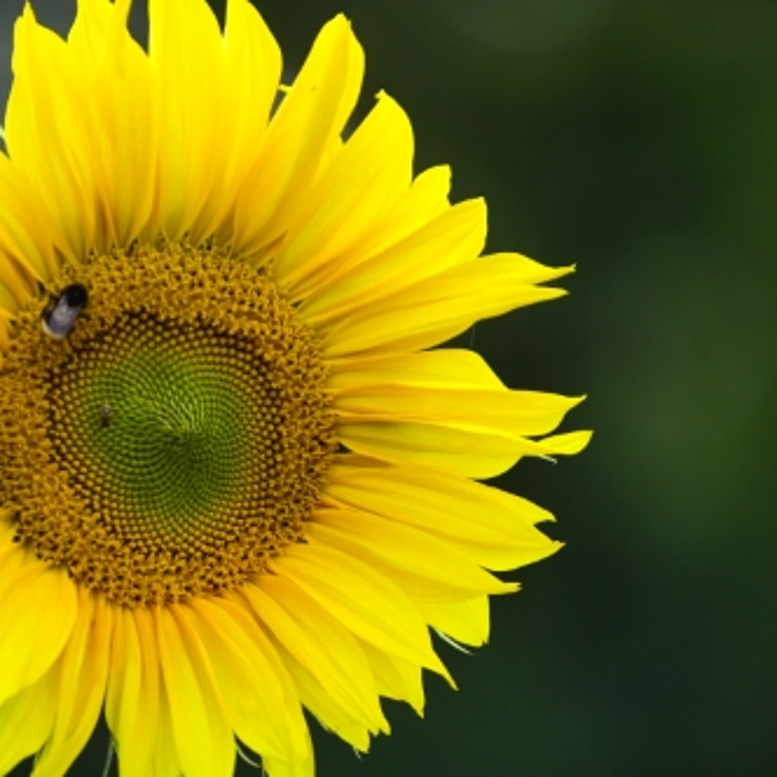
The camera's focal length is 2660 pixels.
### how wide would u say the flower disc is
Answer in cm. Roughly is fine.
10 centimetres

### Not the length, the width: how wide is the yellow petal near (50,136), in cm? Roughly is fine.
2 centimetres

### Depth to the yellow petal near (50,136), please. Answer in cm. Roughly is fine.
71 centimetres

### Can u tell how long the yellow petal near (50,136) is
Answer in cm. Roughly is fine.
7 centimetres

